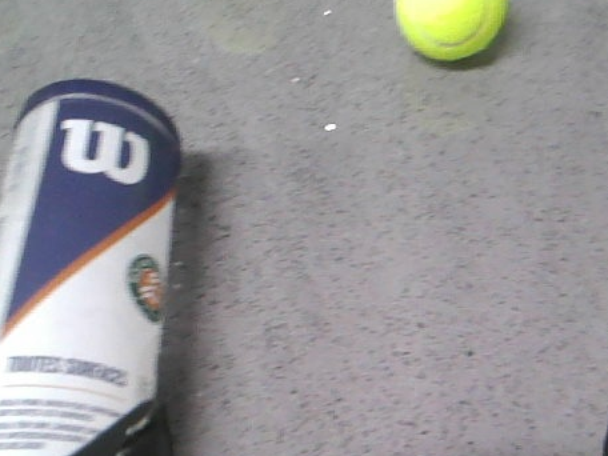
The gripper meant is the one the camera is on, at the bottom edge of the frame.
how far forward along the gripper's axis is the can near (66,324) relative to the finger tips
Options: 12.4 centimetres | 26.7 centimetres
12.4 centimetres
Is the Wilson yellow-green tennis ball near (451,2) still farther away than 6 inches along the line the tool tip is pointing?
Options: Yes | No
Yes
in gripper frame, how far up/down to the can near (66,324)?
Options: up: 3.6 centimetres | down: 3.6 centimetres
down: 3.6 centimetres
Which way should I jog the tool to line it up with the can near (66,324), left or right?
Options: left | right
left
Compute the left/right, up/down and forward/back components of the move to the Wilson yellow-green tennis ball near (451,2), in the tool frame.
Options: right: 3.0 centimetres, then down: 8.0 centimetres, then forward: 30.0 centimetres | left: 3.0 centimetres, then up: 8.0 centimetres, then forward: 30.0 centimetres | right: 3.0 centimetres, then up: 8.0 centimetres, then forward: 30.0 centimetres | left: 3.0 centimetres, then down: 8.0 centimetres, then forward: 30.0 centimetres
right: 3.0 centimetres, then up: 8.0 centimetres, then forward: 30.0 centimetres
